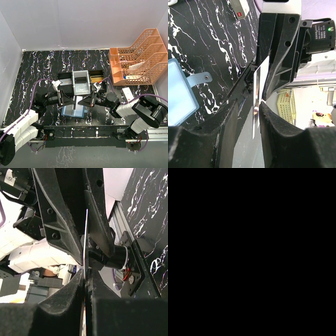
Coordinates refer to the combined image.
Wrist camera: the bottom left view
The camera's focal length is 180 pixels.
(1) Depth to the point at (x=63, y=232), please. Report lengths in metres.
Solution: 0.196 m
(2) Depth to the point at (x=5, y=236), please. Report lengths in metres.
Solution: 0.397 m
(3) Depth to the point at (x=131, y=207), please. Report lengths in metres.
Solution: 0.528 m
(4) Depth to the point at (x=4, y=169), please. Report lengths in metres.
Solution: 0.249 m
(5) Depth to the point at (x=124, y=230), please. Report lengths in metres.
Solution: 0.546 m
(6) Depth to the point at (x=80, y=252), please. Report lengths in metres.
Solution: 0.159 m
